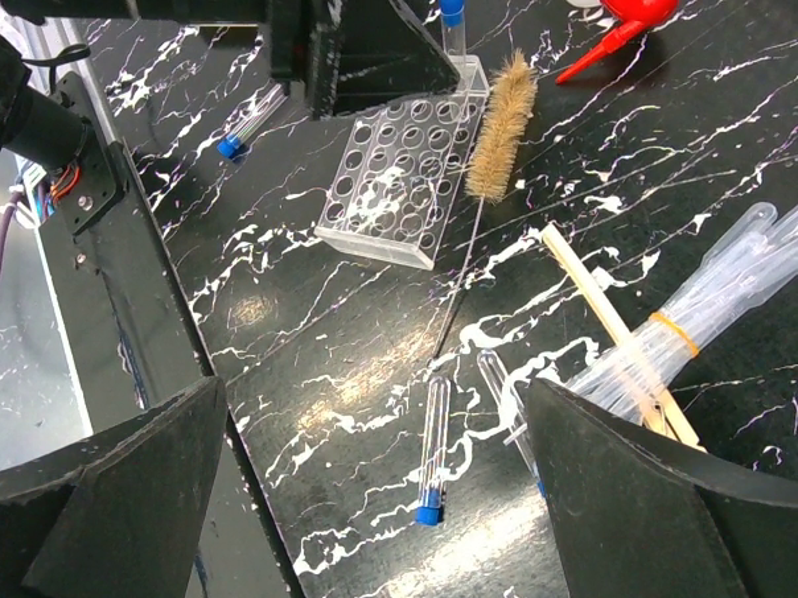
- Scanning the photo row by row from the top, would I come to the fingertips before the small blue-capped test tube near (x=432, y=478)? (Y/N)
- Y.
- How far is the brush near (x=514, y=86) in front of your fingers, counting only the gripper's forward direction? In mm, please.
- 239 mm ahead.
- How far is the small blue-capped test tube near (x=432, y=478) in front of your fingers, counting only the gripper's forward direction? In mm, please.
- 45 mm ahead.
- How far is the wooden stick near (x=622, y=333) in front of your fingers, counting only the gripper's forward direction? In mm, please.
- 88 mm ahead.
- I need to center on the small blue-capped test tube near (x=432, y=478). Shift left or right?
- Right!
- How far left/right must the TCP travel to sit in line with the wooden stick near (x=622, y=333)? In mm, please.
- Estimate: 129 mm to the right.
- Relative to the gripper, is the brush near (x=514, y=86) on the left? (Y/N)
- N
